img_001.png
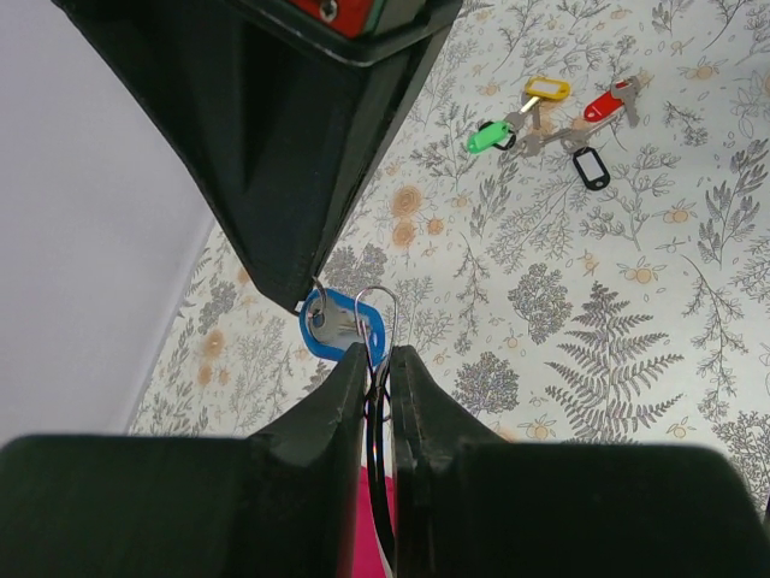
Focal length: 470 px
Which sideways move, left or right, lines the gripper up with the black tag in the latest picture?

Right

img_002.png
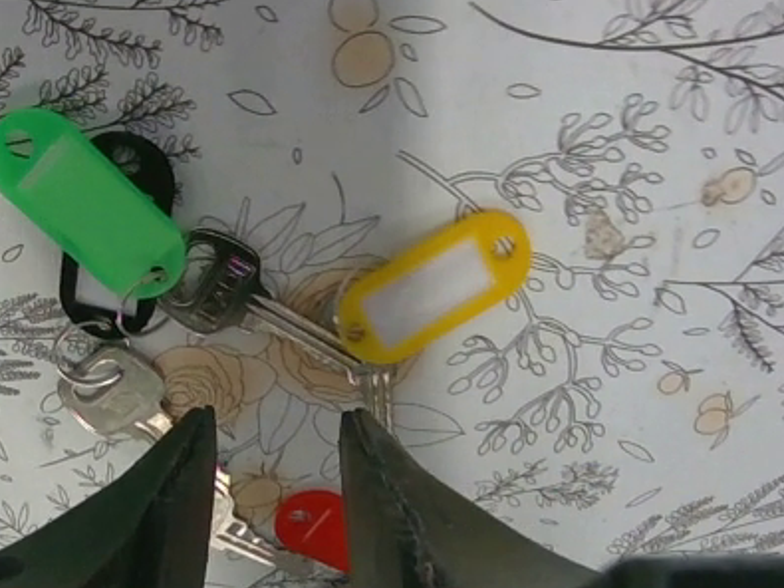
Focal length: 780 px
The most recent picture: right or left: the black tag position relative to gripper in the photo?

Left

